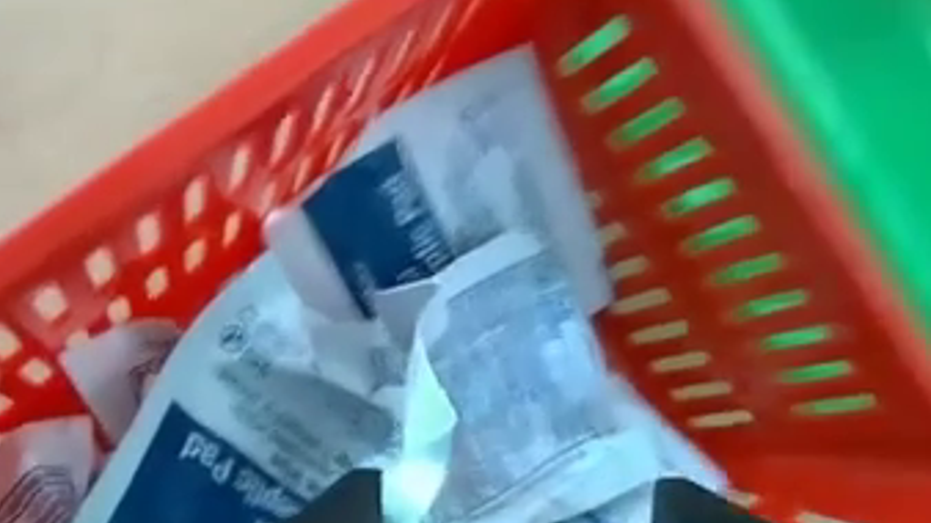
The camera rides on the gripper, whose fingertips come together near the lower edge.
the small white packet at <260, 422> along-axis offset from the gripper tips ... 0.6 inches
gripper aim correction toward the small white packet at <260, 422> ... left: 1.4 inches, up: 0.2 inches
